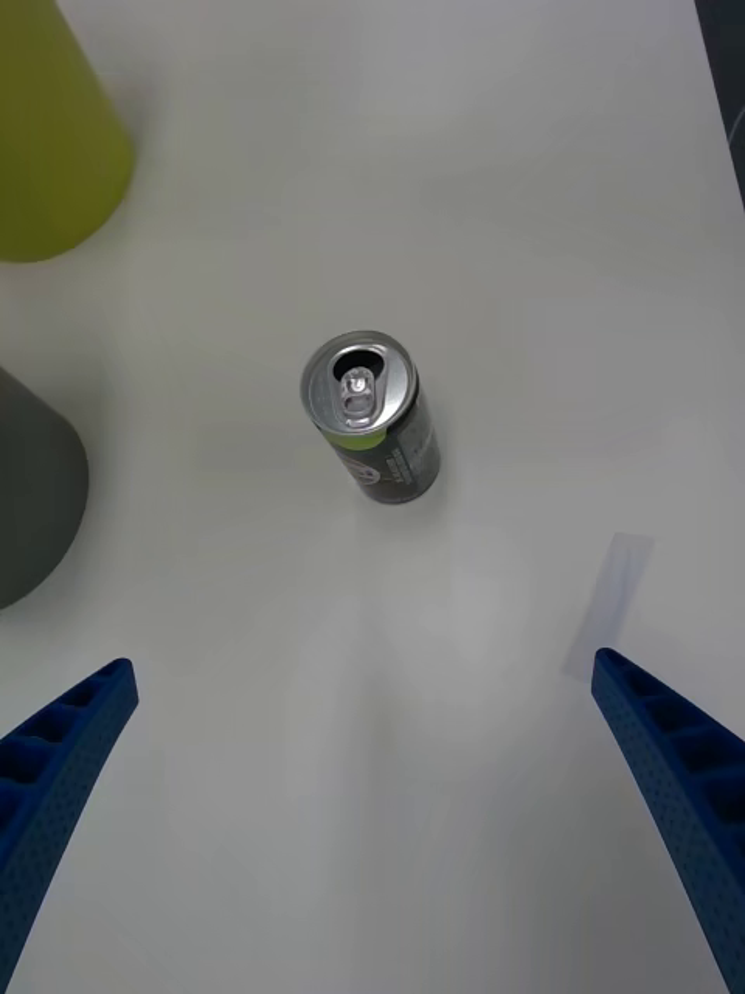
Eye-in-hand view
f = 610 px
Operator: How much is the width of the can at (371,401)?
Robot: My estimate is 4.6 centimetres.
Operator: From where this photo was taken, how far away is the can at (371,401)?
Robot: The can at (371,401) sits about 26.6 centimetres away.
